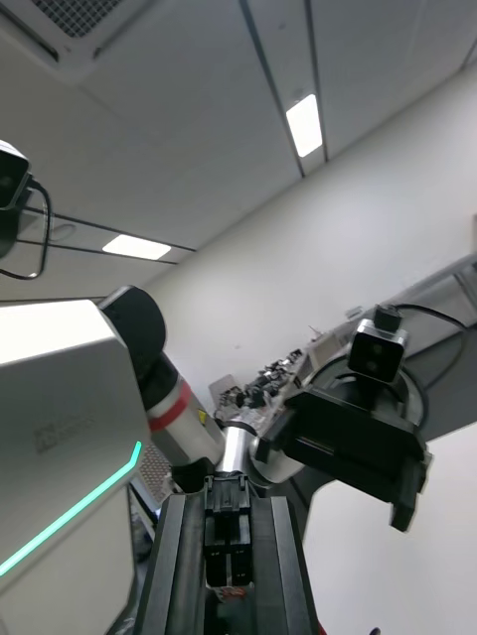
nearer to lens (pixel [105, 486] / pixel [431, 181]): Pixel [105, 486]
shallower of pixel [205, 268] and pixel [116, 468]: Pixel [116, 468]
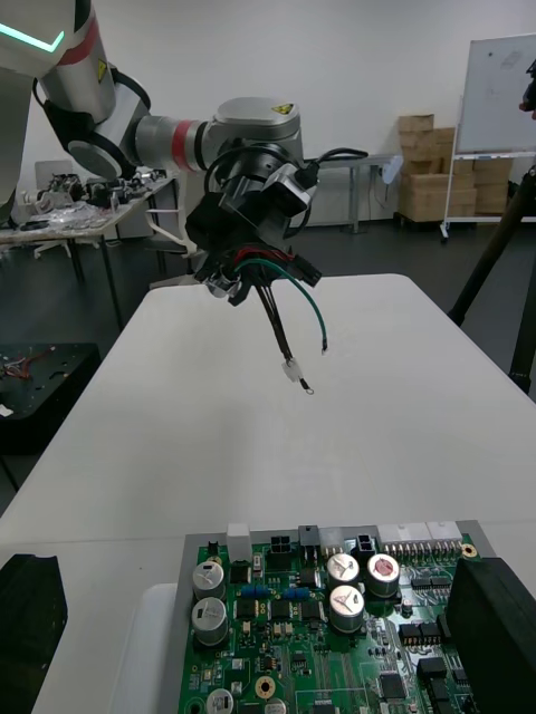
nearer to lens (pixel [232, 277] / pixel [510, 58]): Pixel [232, 277]
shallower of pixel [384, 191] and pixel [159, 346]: Pixel [159, 346]
